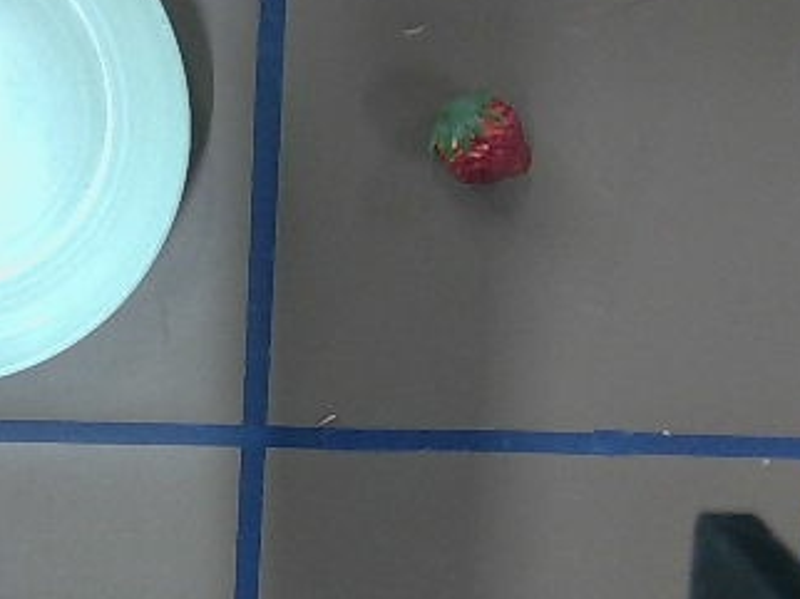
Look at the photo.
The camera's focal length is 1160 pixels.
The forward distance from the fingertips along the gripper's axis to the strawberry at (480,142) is 0.259 meters.
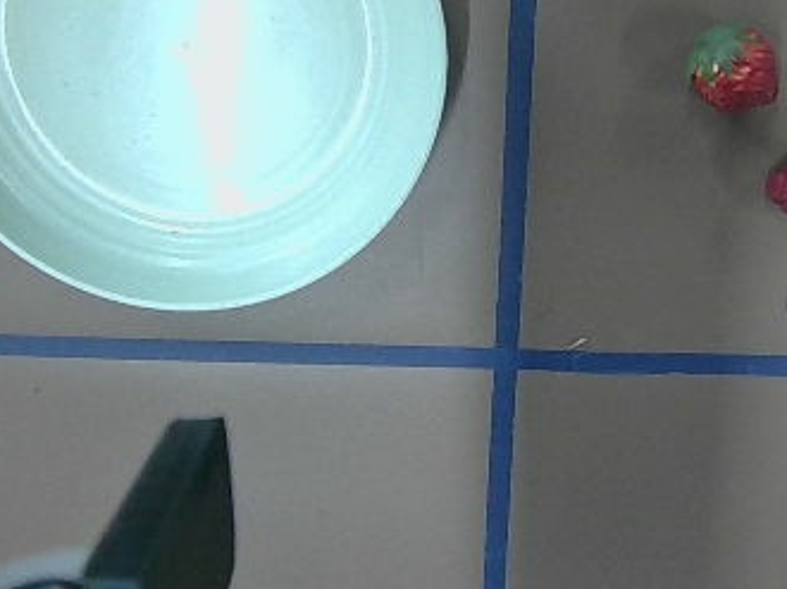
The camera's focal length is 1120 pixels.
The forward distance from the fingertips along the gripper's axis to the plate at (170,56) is 0.270 meters.
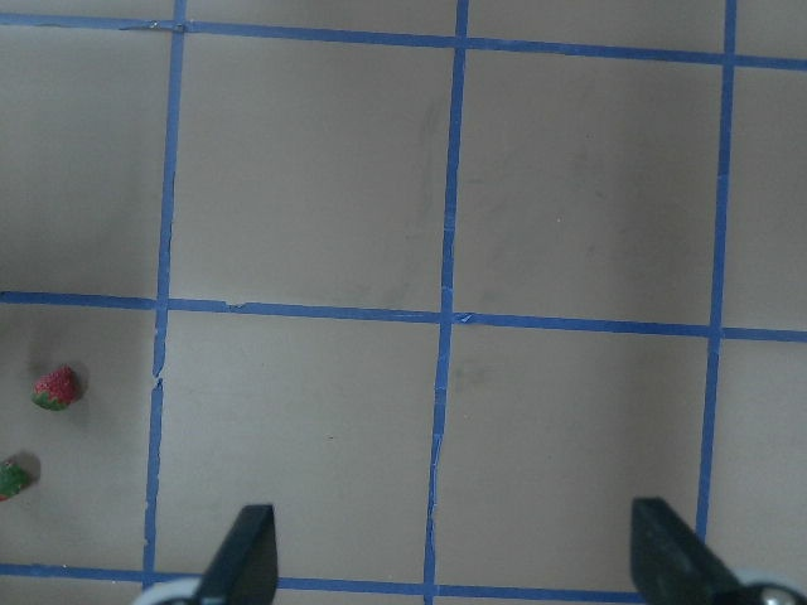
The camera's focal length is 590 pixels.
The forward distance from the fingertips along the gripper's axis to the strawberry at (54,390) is 0.306 meters.
